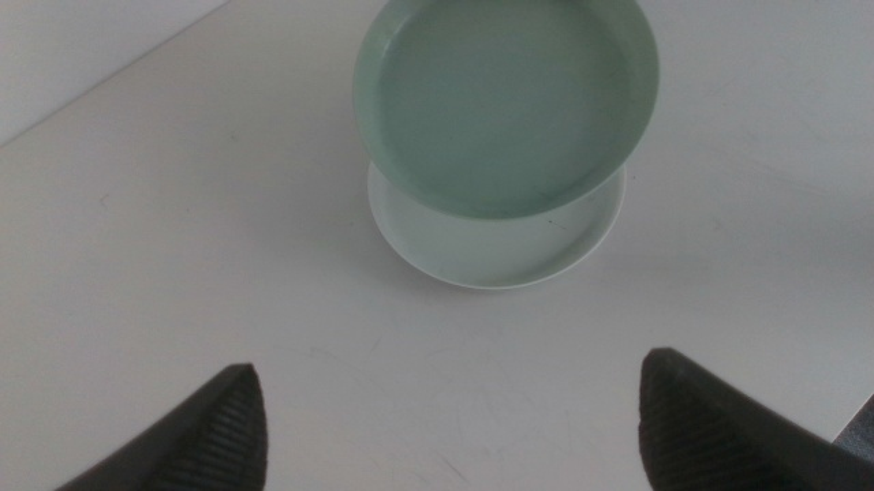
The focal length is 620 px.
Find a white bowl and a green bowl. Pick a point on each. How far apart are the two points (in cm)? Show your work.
White bowl: pixel (493, 253), depth ≈ 44.6 cm
Green bowl: pixel (505, 101), depth ≈ 40.8 cm
Gap in the image plane ≈ 10.1 cm
Depth gap = 44.6 - 40.8 = 3.8 cm
Straight-line distance = sqrt(gap in the image plane^2 + depth gap^2) = sqrt(10.1^2 + 3.8^2) = 10.8 cm
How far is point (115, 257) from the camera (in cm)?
48.5
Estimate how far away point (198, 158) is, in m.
0.524
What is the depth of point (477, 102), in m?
0.411
